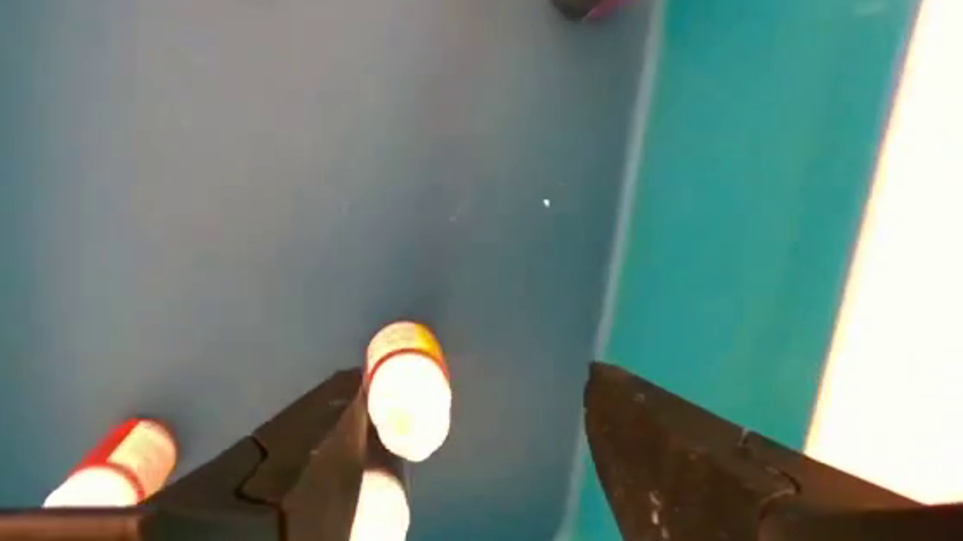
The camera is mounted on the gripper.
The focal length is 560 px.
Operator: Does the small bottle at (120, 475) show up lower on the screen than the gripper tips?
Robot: yes
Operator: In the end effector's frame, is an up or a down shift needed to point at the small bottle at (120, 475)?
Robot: down
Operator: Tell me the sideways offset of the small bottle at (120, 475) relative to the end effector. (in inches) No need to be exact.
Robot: 3 in left
